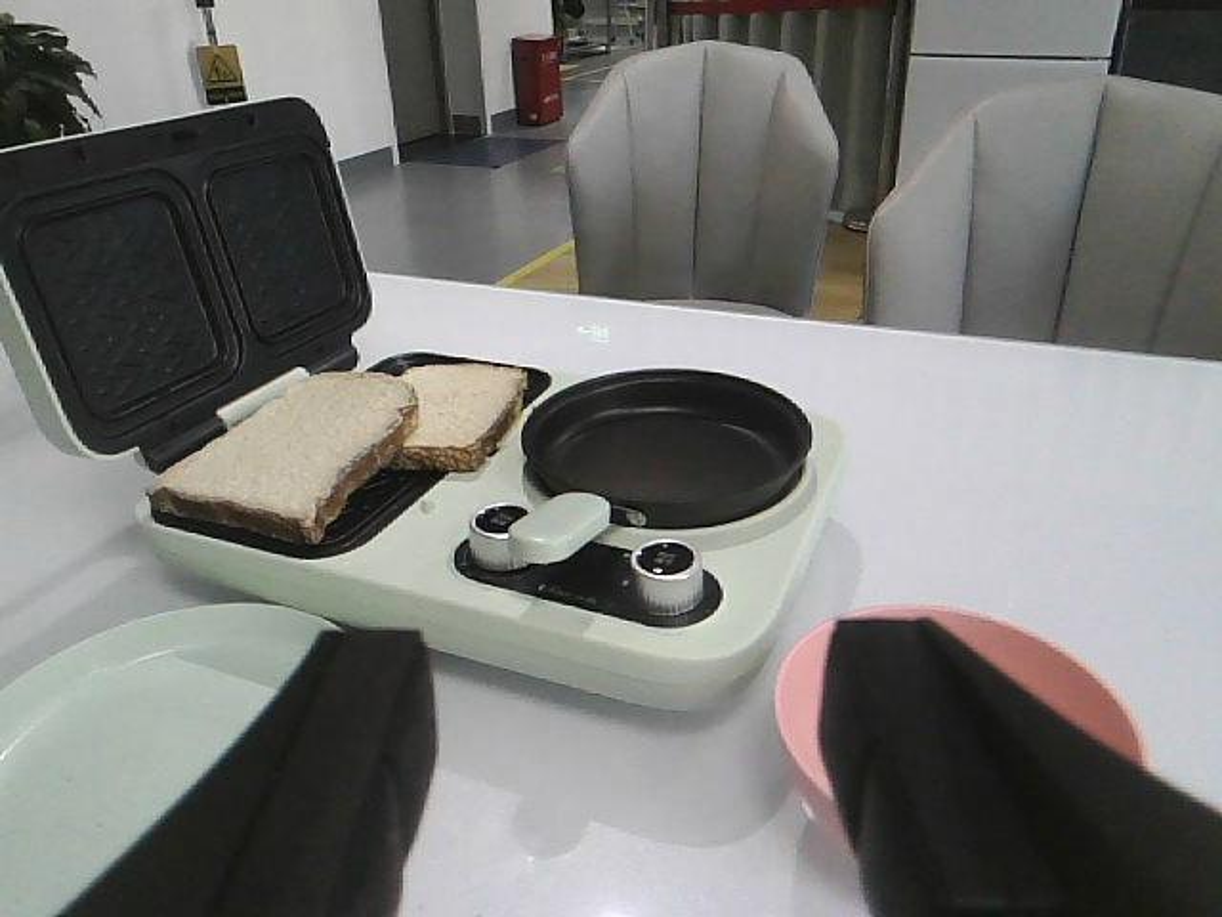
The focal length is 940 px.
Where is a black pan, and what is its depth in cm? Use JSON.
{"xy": [684, 447], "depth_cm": 56.1}
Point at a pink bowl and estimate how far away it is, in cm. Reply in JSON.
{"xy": [1045, 669], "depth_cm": 39.2}
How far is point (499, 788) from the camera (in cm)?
41.0
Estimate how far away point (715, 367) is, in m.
0.81
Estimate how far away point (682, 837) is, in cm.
38.5
